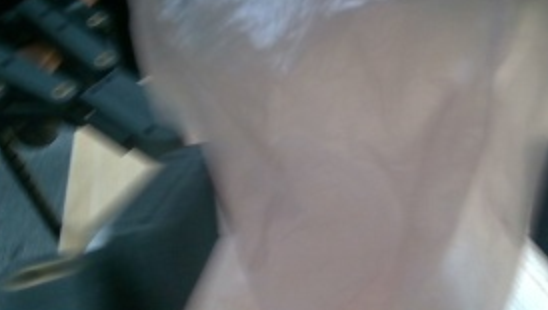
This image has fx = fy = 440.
Q: How far does the camera sit from pixel 539,289 (m)?
A: 0.281
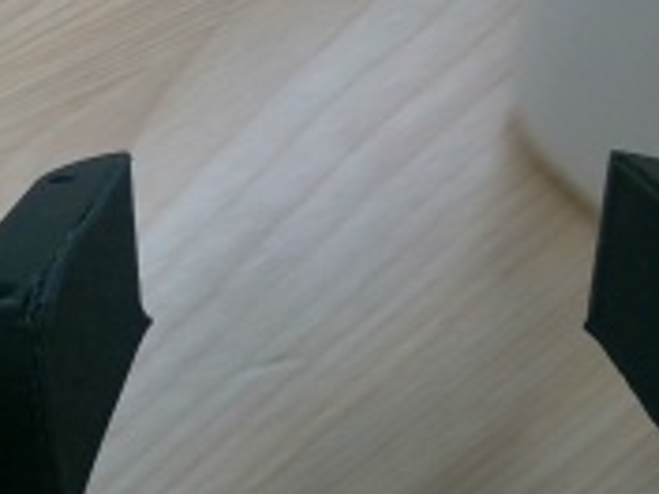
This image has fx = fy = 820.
Q: How far does the camera sit from pixel 529,46 (m)?
A: 0.169
